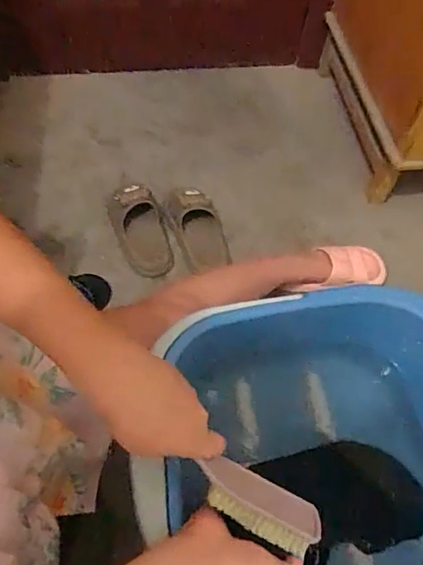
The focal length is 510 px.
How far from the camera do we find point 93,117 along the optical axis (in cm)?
132.5

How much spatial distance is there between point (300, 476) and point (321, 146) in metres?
0.88

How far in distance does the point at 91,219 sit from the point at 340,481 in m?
0.81

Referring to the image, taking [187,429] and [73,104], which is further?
[73,104]

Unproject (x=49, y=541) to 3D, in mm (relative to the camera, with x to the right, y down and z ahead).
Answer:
(-163, 258, 505)

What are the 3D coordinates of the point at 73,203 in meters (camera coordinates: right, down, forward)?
(-0.325, -0.188, 1.161)

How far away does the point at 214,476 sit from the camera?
0.42m

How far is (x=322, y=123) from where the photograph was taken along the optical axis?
4.122ft

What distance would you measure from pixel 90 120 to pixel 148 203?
0.36 metres

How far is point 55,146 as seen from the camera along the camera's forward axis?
1239mm

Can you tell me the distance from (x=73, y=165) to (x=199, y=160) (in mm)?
321

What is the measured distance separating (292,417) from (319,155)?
0.81m

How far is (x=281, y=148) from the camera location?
1280 millimetres

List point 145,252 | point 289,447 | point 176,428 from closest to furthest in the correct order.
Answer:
point 176,428
point 289,447
point 145,252

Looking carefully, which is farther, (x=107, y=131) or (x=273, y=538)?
(x=107, y=131)

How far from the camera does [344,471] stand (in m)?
0.57

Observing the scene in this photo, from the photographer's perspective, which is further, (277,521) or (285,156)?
(285,156)

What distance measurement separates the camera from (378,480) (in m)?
0.56

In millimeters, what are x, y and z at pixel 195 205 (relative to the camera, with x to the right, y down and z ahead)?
(-37, -170, 1104)

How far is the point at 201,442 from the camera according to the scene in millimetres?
405

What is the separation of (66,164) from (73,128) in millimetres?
127

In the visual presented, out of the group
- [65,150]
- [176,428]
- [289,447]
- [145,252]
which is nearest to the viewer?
[176,428]

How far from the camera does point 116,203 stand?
3.738ft
